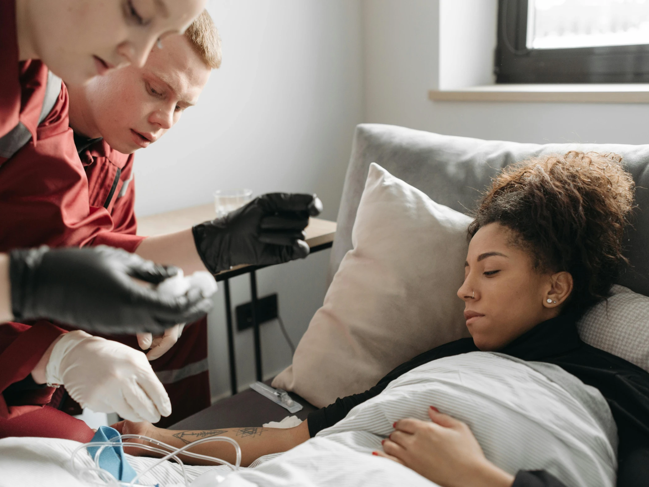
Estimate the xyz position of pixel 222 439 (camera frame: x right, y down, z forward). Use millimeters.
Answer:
(-186, 358, 1026)

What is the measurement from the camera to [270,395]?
1262mm

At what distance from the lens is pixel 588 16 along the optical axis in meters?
1.90

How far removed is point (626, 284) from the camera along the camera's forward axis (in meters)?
1.02

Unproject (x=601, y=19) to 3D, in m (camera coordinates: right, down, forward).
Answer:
(0.93, -0.75, 1.87)

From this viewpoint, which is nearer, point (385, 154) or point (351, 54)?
point (385, 154)

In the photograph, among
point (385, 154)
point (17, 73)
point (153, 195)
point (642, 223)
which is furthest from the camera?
point (153, 195)

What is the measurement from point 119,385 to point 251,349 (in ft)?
4.67

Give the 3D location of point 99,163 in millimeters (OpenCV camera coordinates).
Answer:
(-483, -171, 1206)

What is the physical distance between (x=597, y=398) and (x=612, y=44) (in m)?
1.45

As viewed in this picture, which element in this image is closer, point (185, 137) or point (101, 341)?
point (101, 341)

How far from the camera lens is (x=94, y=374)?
823 mm

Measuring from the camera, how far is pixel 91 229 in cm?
108

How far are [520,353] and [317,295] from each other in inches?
57.3

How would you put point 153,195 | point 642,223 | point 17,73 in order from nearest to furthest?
point 17,73 → point 642,223 → point 153,195

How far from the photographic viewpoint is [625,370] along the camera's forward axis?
90 cm

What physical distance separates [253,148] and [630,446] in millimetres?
1563

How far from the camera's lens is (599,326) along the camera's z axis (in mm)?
987

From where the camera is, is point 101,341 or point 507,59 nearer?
point 101,341

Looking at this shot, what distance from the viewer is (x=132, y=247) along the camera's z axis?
3.78ft

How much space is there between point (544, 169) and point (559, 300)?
25cm

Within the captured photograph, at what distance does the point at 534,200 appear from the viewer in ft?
3.35

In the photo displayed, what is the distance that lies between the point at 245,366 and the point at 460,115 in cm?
125
